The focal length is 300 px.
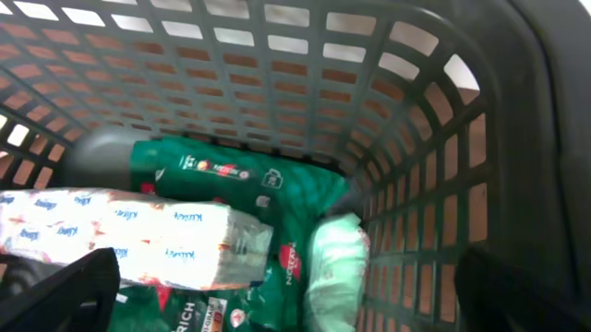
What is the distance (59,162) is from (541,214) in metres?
0.421

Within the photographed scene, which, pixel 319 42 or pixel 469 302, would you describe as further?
pixel 319 42

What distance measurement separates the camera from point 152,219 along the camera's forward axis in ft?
0.655

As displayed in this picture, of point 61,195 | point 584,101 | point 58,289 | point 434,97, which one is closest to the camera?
point 58,289

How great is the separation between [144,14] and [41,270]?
292mm

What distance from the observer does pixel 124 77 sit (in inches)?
10.05

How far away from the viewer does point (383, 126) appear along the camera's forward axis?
0.227 metres

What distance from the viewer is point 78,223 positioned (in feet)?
0.722

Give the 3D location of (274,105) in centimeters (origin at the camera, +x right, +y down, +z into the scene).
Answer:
(-1.5, -4.9, 24.9)

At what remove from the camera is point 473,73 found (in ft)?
0.471

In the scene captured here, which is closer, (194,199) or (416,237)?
(416,237)

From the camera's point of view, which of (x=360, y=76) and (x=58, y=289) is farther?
(x=360, y=76)

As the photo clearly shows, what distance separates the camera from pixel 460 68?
0.495ft

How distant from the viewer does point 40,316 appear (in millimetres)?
64

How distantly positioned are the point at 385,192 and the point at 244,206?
120mm

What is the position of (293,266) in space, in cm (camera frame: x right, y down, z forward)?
(0.0, 9.0, 26.4)

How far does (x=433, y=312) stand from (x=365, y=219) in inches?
5.16

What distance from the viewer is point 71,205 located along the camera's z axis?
230mm

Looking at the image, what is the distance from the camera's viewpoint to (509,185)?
112mm

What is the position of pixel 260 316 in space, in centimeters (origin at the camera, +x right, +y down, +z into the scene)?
(-2.7, 12.7, 24.8)

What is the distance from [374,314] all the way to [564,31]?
0.655 ft

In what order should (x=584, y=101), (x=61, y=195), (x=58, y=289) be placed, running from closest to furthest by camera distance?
(x=58, y=289) < (x=584, y=101) < (x=61, y=195)

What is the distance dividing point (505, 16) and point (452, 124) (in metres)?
0.057
